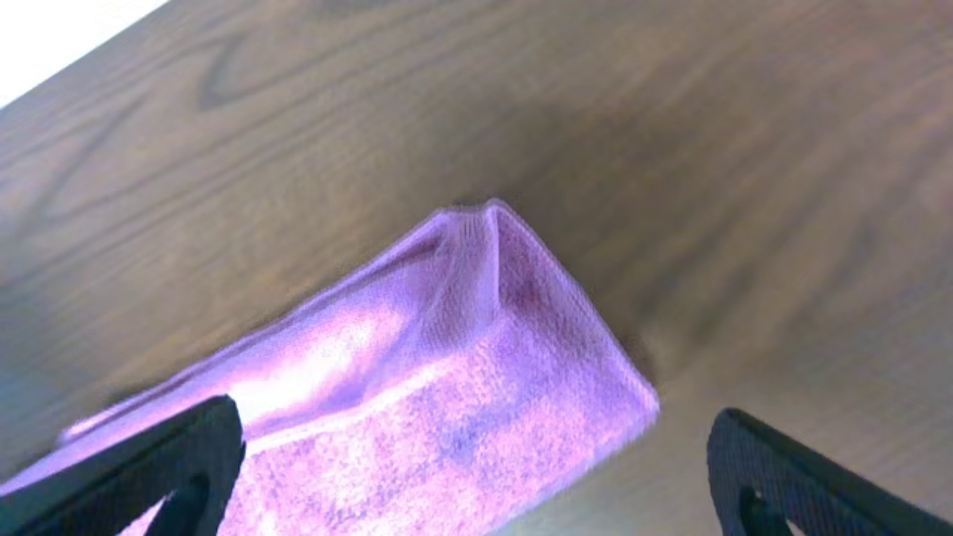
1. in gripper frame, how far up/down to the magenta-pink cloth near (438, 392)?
5.5 cm down
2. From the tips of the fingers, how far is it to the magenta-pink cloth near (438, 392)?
10.1 cm
